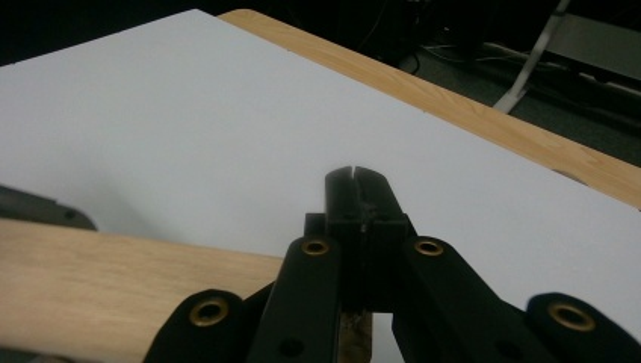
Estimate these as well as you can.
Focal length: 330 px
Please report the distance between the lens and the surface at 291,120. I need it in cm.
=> 33.1 cm.
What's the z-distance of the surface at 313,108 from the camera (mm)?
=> 348 mm.
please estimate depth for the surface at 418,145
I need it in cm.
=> 31.4 cm.
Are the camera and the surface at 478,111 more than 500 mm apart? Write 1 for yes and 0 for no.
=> 0
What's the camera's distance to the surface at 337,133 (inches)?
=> 12.6 in.
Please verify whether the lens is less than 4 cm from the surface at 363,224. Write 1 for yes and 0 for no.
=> 0
